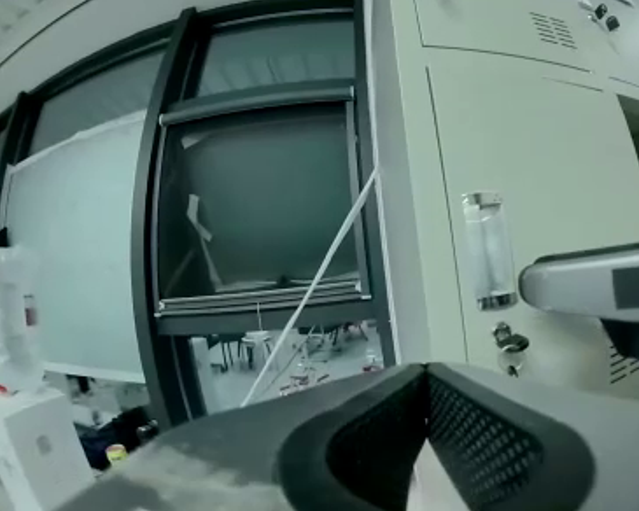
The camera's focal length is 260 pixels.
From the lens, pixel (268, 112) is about 1081 millimetres away.
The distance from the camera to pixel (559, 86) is 185 millimetres.
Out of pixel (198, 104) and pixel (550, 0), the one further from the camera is pixel (198, 104).
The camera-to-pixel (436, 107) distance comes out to 212 millimetres.
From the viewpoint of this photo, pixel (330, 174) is 1064 millimetres away.
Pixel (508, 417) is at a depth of 54 millimetres.
